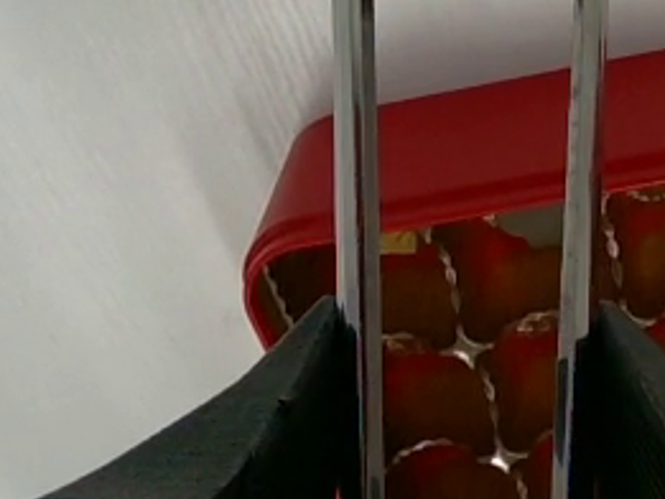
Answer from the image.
depth at the spot at (635, 439) ... 9.6 cm
camera range to the spot at (146, 367) ... 36.1 cm
the spot at (103, 105) z-depth ... 29.8 cm
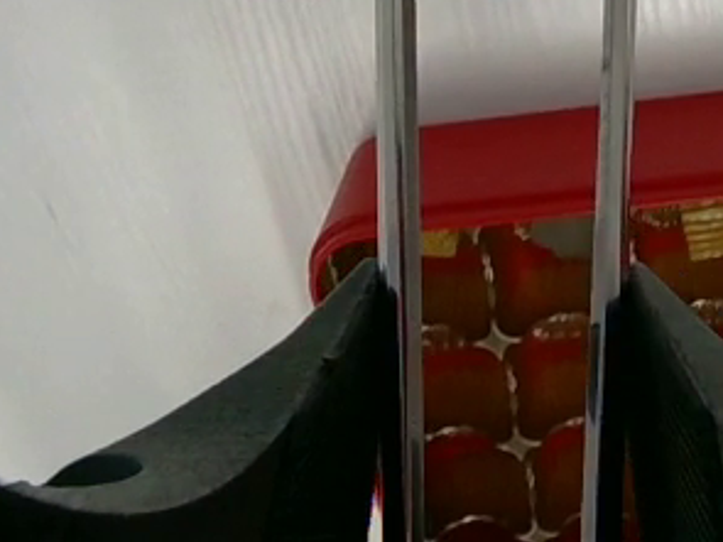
depth at the spot at (704, 280) ... 28.0 cm
camera range to the spot at (582, 109) ... 29.3 cm
the spot at (476, 268) z-depth ... 28.6 cm
